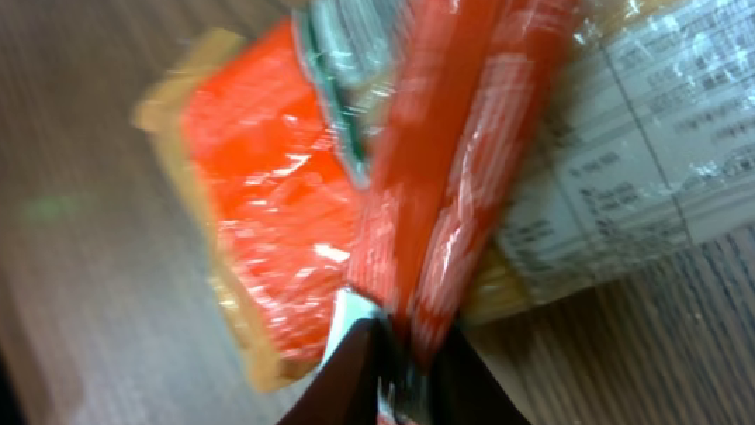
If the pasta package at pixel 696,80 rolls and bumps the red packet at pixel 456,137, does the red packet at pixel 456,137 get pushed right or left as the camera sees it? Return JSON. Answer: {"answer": "left"}
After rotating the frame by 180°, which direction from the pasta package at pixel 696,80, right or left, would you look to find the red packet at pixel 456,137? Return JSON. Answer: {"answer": "right"}
